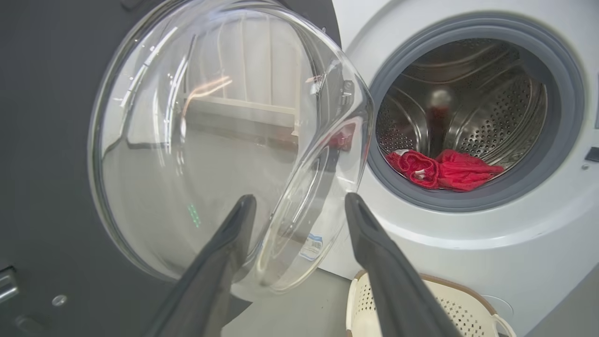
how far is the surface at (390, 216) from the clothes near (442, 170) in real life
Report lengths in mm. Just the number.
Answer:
152
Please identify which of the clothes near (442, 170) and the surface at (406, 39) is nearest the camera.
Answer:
surface at (406, 39)
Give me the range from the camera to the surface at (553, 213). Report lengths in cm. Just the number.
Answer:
38
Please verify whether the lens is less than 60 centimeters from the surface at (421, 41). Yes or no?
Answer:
yes
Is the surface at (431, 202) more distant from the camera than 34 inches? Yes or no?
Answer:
no
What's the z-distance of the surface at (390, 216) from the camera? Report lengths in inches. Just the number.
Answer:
21
